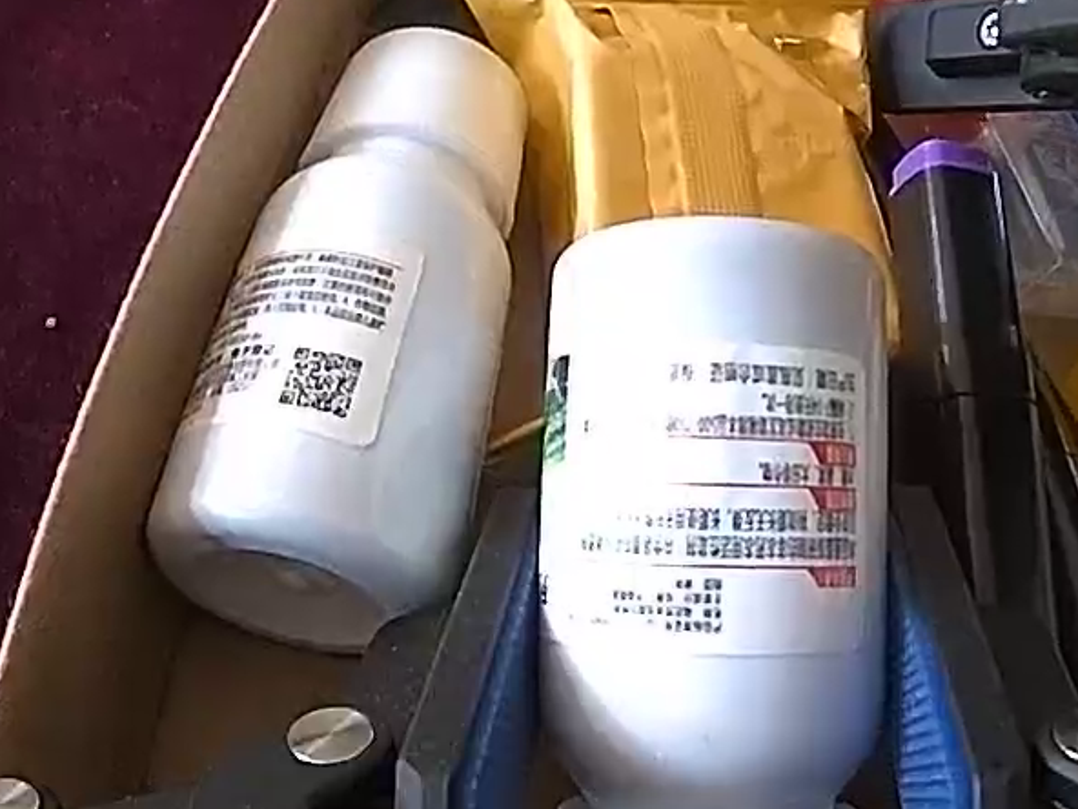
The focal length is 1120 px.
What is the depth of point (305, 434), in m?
0.098
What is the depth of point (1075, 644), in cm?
11.8
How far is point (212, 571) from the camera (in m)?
0.098
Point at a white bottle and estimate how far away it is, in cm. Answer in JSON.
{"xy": [317, 487], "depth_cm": 9.6}
